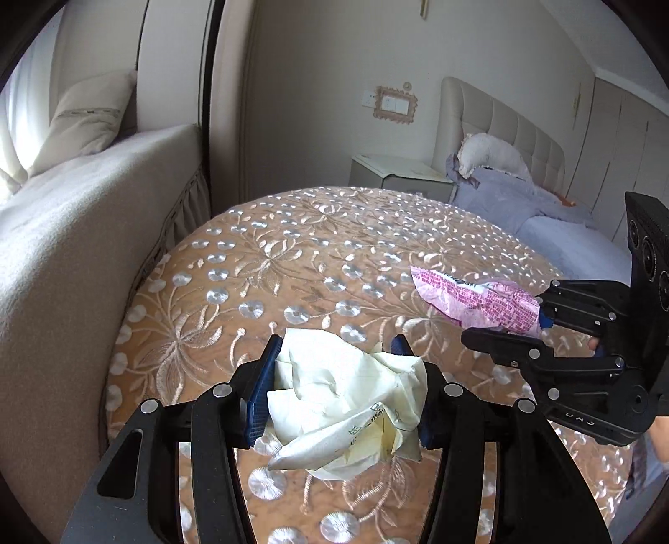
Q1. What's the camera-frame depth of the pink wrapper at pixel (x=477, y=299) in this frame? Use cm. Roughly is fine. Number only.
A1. 14

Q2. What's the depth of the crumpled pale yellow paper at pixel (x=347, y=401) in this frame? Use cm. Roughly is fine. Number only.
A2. 7

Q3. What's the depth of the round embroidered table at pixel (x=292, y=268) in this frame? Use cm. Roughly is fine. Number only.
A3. 30

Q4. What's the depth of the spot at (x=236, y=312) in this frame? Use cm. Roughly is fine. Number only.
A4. 24

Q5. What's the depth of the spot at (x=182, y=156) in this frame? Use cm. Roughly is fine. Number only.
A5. 49

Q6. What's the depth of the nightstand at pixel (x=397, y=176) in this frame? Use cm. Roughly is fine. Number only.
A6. 110

